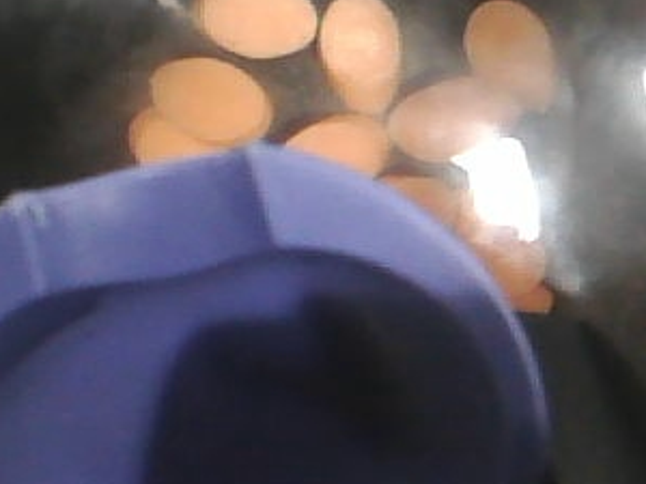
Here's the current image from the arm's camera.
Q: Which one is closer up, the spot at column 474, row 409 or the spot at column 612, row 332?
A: the spot at column 474, row 409
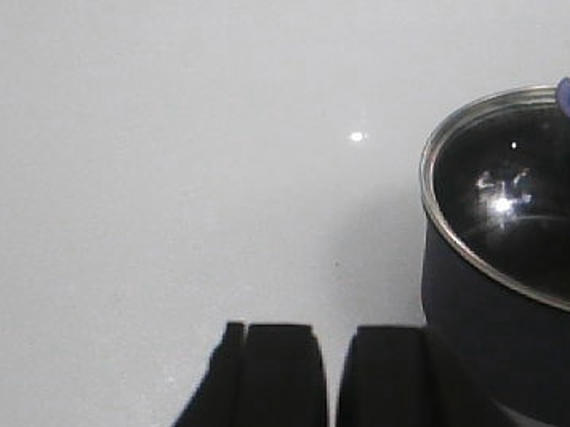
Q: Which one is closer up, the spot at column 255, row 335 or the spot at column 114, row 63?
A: the spot at column 255, row 335
